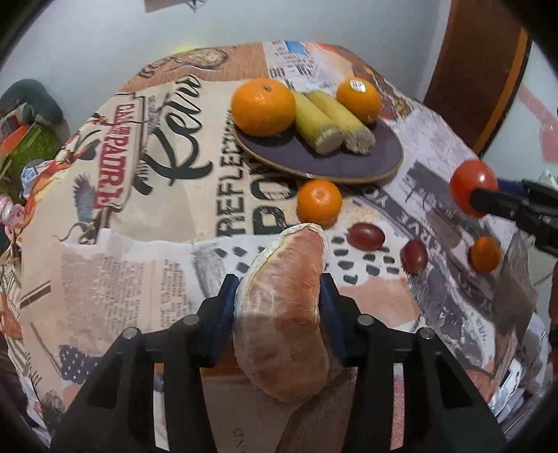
Assess if the surface at 189,241 is at a larger distance from the camera than the surface at 175,182.
No.

Who's closer to the camera, the surface at 138,253 or the surface at 171,157?
The surface at 138,253.

Verify: the surface at 244,190 has smaller depth from the camera than the surface at 212,113.
Yes.

How far off is the surface at 221,242 from whoever took this picture? Give it in inches.
6.1 inches.

